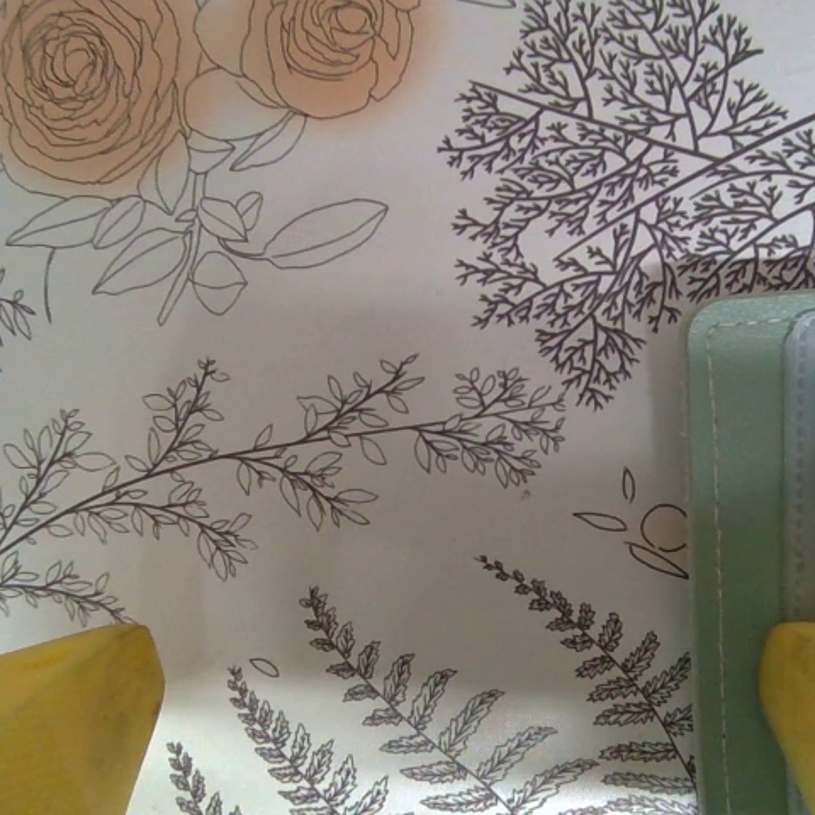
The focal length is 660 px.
In image terms, is the sage-green card holder @ 800,488 left of the end effector? Answer in JSON. Answer: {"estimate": false}
